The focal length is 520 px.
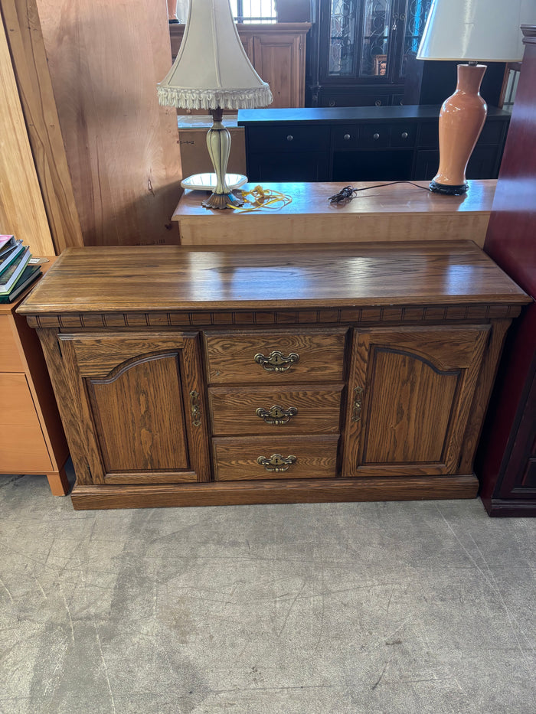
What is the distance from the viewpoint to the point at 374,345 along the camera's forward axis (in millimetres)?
1496

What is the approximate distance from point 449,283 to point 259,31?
14.1 ft

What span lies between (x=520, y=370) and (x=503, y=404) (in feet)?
0.50

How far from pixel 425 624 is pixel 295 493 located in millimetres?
546

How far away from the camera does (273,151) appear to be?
11.4ft

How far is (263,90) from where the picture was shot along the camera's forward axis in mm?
1575

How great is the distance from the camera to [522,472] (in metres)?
1.64

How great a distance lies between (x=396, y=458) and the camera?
1708 millimetres

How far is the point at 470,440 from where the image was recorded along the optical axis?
1.68m

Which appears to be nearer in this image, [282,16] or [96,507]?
[96,507]

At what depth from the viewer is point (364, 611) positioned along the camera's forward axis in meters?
1.44

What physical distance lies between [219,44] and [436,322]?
3.31 ft

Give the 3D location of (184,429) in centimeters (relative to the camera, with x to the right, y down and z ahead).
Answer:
(-26, 23, 162)

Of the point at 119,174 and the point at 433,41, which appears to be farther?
the point at 119,174

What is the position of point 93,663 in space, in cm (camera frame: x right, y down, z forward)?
(-44, 78, 132)

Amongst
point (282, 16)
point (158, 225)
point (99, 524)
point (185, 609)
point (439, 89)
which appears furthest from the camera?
point (282, 16)

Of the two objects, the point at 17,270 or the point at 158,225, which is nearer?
the point at 17,270

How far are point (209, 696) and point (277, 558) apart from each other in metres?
0.43

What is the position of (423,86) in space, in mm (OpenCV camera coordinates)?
(1195, -2090, 4008)

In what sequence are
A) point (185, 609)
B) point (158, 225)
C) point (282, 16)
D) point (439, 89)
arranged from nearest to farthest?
point (185, 609) → point (158, 225) → point (439, 89) → point (282, 16)

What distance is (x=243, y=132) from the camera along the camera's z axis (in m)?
3.37

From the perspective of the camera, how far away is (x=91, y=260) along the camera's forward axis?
165 cm

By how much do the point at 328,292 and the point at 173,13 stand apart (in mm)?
4412
